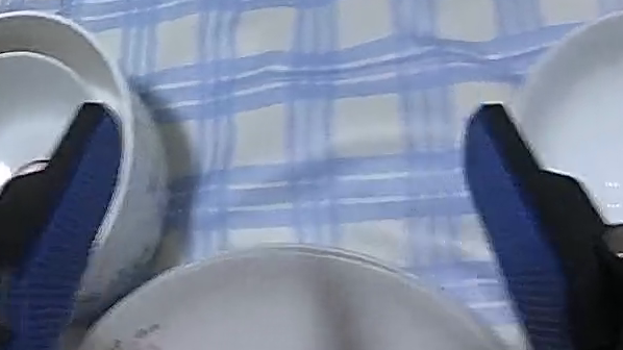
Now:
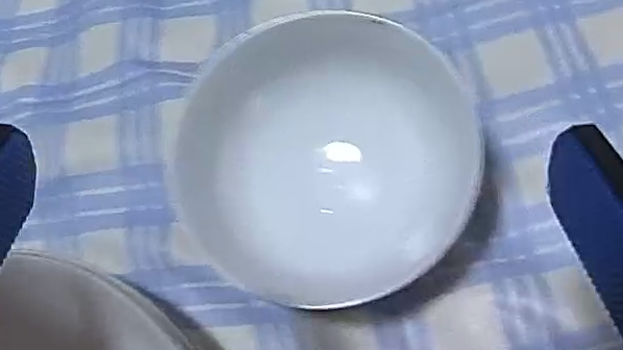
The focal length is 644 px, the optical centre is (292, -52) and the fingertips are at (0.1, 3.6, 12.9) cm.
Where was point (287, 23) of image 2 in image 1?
out of view
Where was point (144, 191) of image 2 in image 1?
[432, 178]
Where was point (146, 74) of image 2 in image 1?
[432, 51]
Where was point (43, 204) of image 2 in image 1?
[297, 188]
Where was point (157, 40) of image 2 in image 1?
[435, 14]
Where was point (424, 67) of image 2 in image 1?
out of view
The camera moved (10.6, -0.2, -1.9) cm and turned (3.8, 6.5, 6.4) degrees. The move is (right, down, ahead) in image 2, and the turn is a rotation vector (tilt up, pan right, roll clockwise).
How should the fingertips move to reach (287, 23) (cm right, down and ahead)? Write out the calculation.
Match in image 1: out of view, so can't triangulate
Depth ~ 24.9 cm
Right of the camera = (x - centre x) * depth / focal length = (287 - 292) * 24.9 / 644 = -0.2 cm
Down from the camera = (y - centre y) * depth / focal length = (23 - (-52)) * 24.9 / 644 = 2.9 cm
Offset = (right, down, depth) - fingertips = (-0.2, 2.9, 24.9) - (0.1, 3.6, 12.9) = (-0.3, -0.7, 12.0) cm
Between the fingers? no
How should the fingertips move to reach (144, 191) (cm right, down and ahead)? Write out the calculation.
Match in image 1: (432, 178)
Lens distortion: too large to triangulate
Depth ~ 26.6 cm
Right of the camera ~ -6.6 cm
Down from the camera ~ 10.8 cm
Offset = (right, down, depth) - fingertips = (-6.6, 10.8, 26.6) - (0.1, 3.6, 12.9) = (-6.7, 7.2, 13.7) cm
Between the fingers? no
